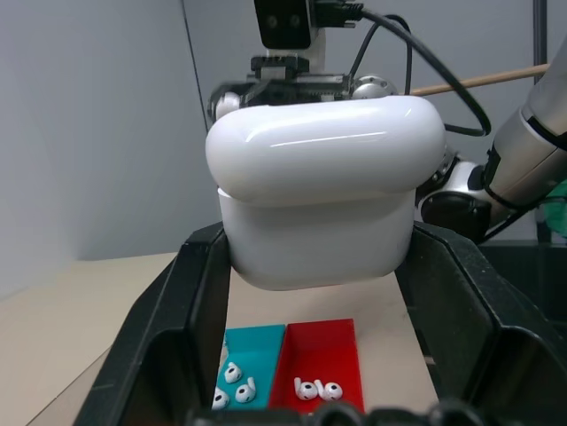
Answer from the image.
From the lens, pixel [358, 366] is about 327 millimeters away.
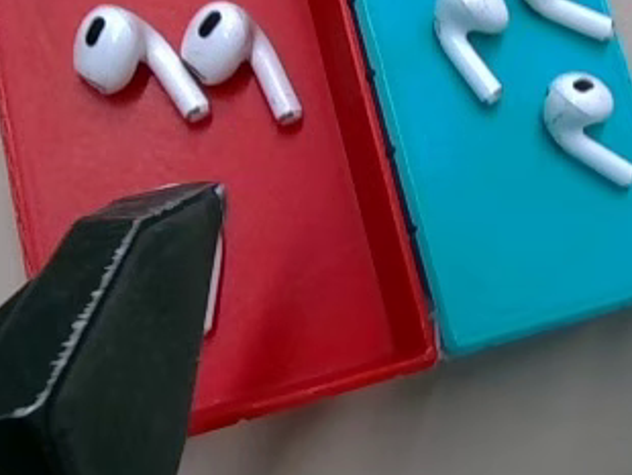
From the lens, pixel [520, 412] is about 175 millimeters away.
